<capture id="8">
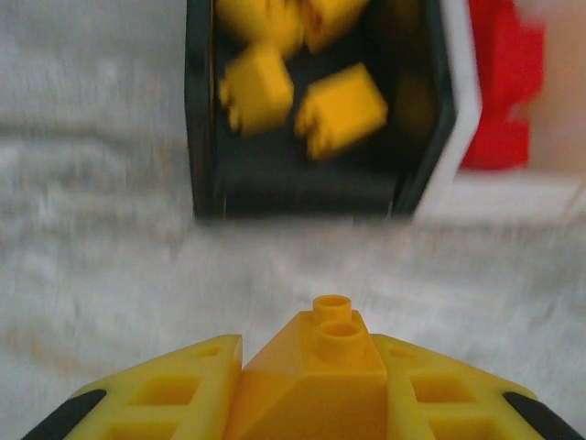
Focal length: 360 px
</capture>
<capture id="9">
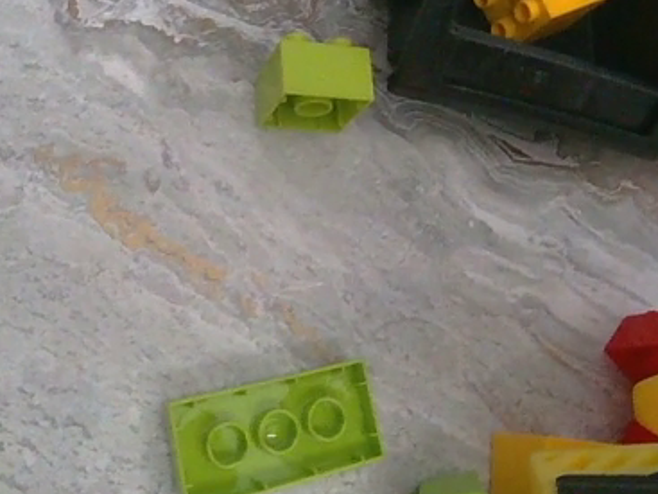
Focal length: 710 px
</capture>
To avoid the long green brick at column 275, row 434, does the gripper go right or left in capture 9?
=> right
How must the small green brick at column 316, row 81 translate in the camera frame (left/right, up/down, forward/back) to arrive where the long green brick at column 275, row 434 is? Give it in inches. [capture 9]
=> left by 0.5, down by 4.3, back by 0.5
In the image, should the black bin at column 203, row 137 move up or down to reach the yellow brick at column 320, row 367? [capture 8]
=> down
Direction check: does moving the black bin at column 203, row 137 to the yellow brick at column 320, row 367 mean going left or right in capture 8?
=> right
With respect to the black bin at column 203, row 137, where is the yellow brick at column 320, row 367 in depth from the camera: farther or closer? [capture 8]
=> closer
